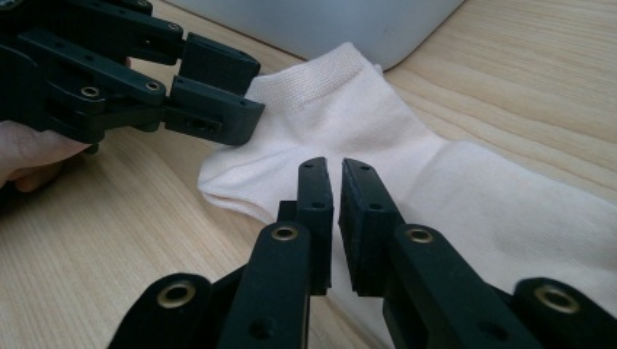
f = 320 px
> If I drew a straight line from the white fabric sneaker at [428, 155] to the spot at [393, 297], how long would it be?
Not in the image
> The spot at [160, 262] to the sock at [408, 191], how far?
Roughly 10.6 cm
